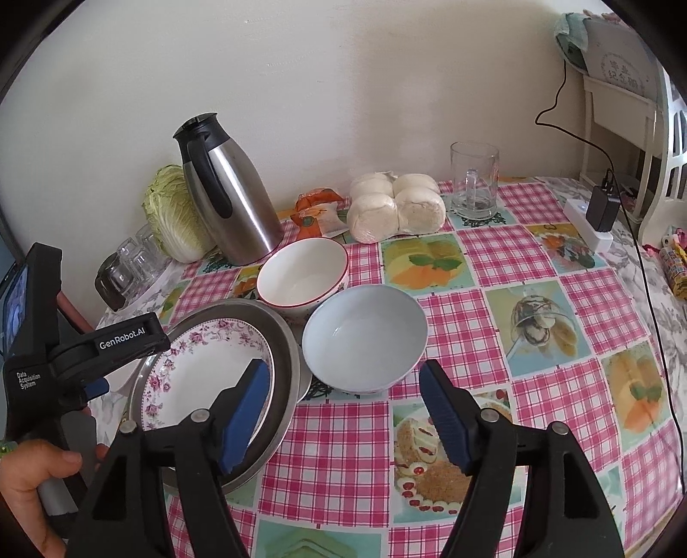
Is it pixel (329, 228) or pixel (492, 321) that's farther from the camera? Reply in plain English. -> It would be pixel (329, 228).
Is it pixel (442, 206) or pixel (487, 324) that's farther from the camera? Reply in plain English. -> It would be pixel (442, 206).
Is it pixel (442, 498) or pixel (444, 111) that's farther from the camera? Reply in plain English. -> It would be pixel (444, 111).
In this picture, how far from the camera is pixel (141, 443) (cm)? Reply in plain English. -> Pixel (141, 443) sits about 5.4 cm away.
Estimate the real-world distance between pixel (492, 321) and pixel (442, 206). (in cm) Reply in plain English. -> They're about 17.7 cm apart.
